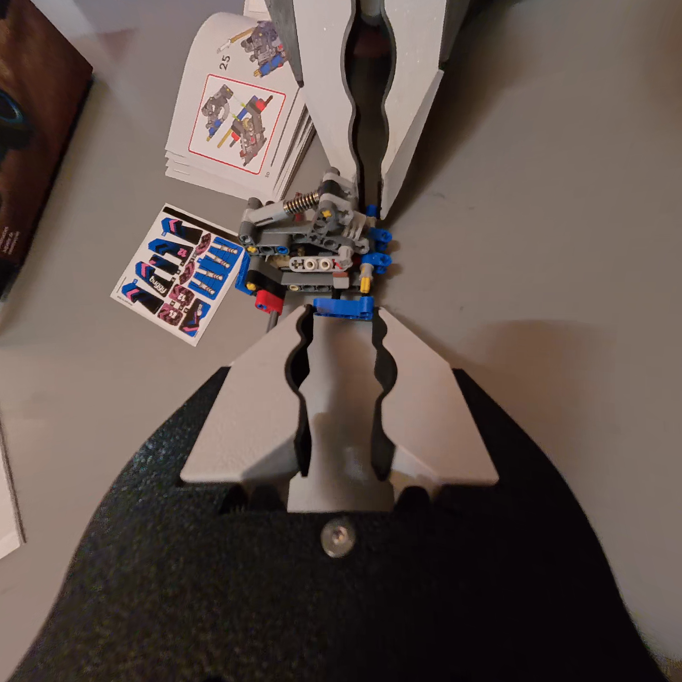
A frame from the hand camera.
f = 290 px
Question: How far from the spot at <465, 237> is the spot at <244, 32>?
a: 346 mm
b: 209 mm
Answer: b: 209 mm

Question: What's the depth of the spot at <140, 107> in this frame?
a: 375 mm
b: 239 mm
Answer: b: 239 mm

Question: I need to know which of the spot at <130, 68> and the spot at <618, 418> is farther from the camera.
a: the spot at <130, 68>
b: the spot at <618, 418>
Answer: a: the spot at <130, 68>

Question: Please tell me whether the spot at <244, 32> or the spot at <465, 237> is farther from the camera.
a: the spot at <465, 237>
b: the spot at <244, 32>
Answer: b: the spot at <244, 32>

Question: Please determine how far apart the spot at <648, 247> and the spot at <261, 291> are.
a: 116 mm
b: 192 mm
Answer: b: 192 mm

